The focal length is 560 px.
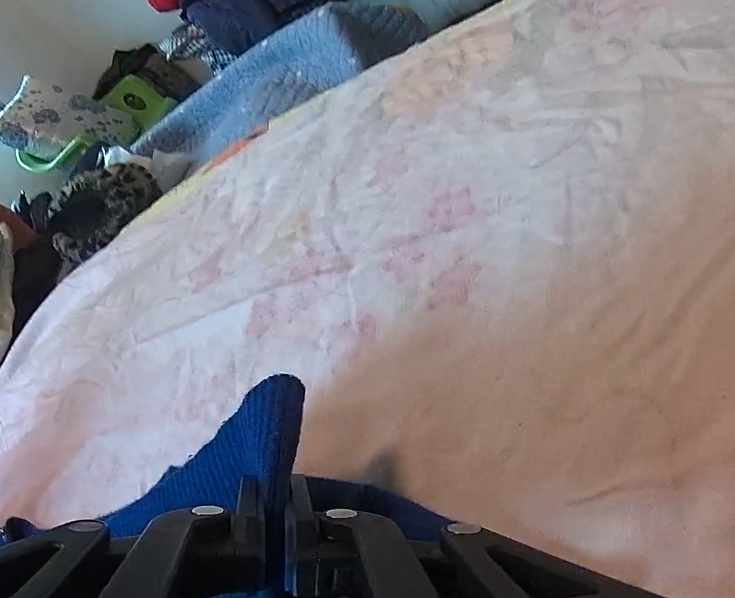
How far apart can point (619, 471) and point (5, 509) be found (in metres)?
0.398

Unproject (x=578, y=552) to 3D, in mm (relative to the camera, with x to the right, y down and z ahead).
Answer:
(53, 58, 119)

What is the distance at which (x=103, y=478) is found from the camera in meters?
0.270

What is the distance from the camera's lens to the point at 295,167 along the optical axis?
0.359 meters

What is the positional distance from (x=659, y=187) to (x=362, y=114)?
0.216 metres

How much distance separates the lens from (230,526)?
93 millimetres

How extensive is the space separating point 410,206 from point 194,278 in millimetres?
159

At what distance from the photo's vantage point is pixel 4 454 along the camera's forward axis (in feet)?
1.280

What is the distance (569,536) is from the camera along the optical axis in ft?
0.404

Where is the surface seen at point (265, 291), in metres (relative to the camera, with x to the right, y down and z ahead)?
(-0.051, -0.004, 0.279)

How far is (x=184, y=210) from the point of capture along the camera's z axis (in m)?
0.462

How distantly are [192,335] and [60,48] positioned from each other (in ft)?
8.749

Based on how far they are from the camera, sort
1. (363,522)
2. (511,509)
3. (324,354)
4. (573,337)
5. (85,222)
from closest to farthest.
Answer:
(363,522) < (511,509) < (573,337) < (324,354) < (85,222)

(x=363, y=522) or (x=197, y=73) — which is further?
(x=197, y=73)

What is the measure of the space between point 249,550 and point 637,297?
0.415 feet

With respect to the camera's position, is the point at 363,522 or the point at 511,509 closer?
the point at 363,522

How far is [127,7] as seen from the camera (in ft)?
6.812

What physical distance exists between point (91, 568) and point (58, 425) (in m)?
0.335

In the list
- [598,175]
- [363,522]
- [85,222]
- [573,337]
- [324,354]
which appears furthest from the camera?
[85,222]

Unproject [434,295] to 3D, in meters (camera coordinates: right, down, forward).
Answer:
(0.025, -0.001, 0.206)

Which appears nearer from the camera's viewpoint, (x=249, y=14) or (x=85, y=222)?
(x=85, y=222)

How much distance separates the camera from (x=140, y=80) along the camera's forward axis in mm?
2062

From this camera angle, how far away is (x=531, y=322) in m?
0.172
